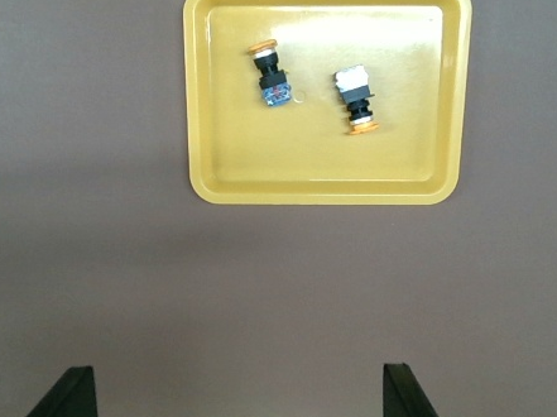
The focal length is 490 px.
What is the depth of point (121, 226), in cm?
66.1
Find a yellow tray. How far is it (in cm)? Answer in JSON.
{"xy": [320, 162], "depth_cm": 63.1}
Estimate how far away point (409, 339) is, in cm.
67.9
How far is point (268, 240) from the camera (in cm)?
65.6
